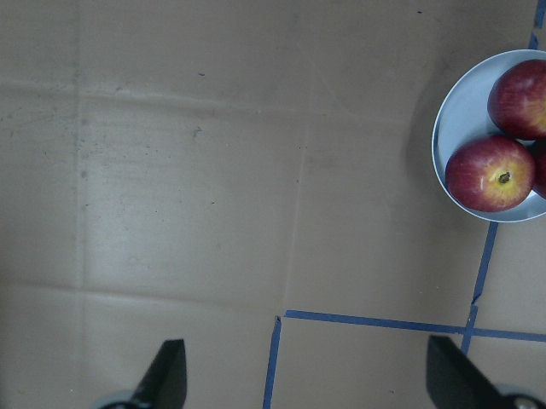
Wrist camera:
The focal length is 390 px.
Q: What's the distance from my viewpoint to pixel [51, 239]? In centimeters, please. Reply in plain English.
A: The depth of pixel [51, 239] is 46.1 cm.
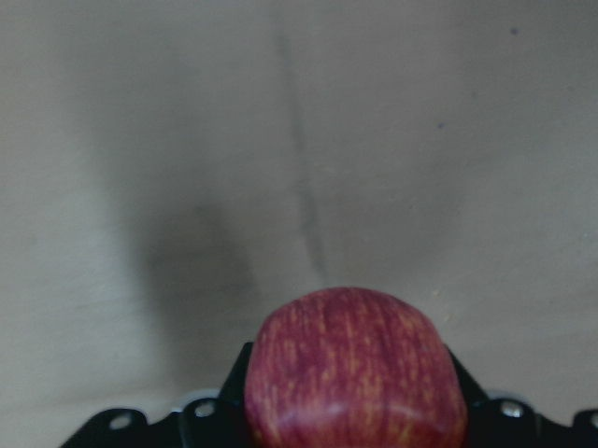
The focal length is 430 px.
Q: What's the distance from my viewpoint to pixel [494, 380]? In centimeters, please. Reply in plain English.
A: The depth of pixel [494, 380] is 19.5 cm.
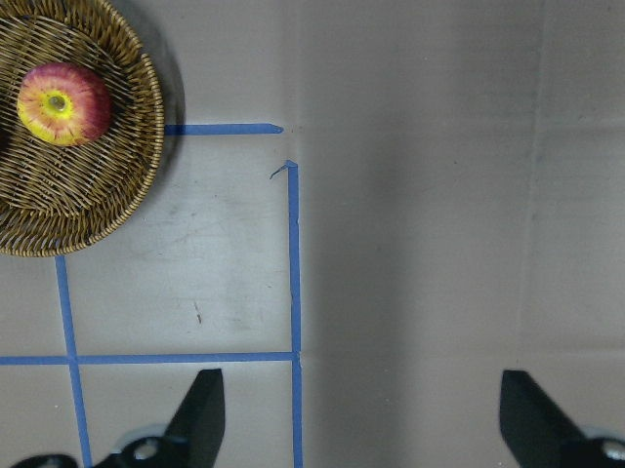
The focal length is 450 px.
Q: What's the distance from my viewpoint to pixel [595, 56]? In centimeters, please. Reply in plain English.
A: The depth of pixel [595, 56] is 42.9 cm.
